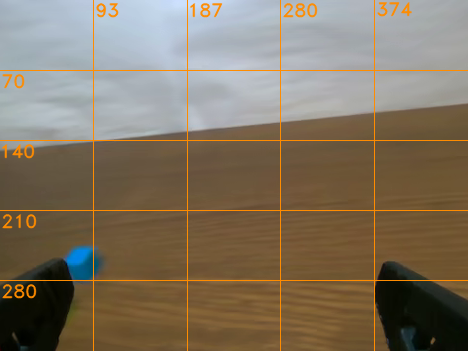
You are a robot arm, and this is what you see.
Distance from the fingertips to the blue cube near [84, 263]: 300 mm.
